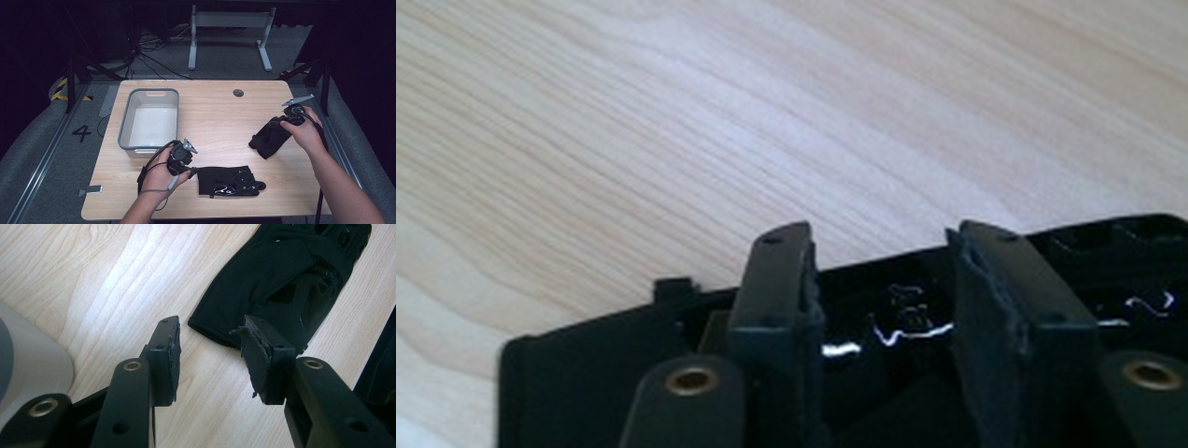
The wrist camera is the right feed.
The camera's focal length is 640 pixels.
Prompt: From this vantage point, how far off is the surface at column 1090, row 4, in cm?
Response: Roughly 21.2 centimeters.

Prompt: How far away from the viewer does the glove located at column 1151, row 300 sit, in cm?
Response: Roughly 16.3 centimeters.

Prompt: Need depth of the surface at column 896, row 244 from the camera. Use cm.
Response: Roughly 18.7 centimeters.

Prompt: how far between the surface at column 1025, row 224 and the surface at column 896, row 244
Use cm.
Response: Roughly 4.0 centimeters.

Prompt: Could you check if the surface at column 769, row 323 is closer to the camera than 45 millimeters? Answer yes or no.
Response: No.

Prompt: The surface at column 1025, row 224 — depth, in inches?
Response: Roughly 7.4 inches.

